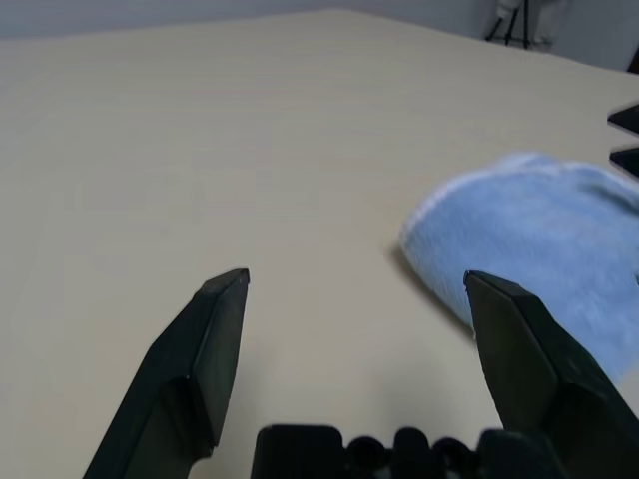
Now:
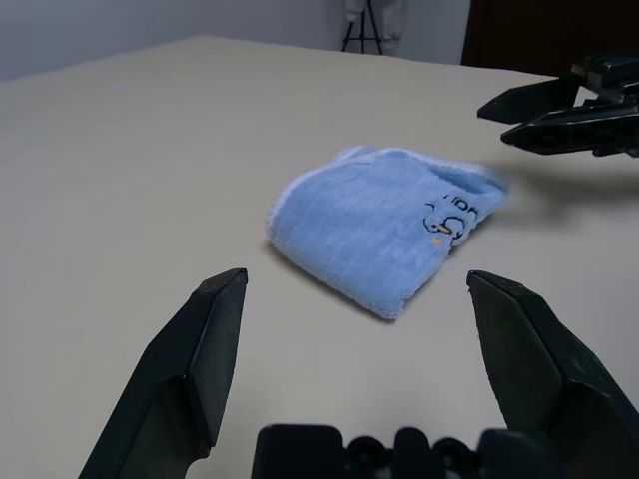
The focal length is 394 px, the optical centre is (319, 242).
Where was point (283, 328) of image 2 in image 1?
[405, 373]
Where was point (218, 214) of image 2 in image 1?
[339, 199]
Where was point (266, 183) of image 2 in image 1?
[399, 174]
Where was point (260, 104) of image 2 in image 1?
[399, 85]
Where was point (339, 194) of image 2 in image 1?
[514, 210]
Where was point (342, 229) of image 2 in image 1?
[512, 258]
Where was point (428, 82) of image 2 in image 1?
[610, 90]
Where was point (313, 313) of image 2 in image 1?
[447, 363]
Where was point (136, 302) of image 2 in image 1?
hidden
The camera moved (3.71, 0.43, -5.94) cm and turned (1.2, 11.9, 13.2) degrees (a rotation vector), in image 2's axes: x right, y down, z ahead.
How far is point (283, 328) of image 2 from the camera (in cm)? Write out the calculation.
In image 1: (405, 373)
Lens distortion: small
With the camera's turn undone = (405, 373) rotated by (-1.2, -11.9, -13.2) degrees = (351, 365)
Disparity in x = 351 − 283 = 68 px
Pixels from centre = 351 − 319 = 32 px
Depth = (focal length × move right − pixels from centre × move ahead) ÷ disparity = (394 × 3.71 − 32 × (-5.94)) ÷ 68 = (1461.74 − (-190.08)) ÷ 68 = 1651.82 ÷ 68 = 24.3 cm
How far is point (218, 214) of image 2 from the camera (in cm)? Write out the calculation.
In image 1: (339, 199)
Lens distortion: small
With the camera's turn undone = (339, 199) rotated by (-1.2, -11.9, -13.2) degrees = (248, 213)
Disparity in x = 248 − 218 = 30 px
Pixels from centre = 248 − 319 = -71 px
Depth = (focal length × move right − pixels from centre × move ahead) ÷ disparity = (394 × 3.71 − (-71) × (-5.94)) ÷ 30 = (1461.74 − 421.74) ÷ 30 = 1040 ÷ 30 = 34.7 cm
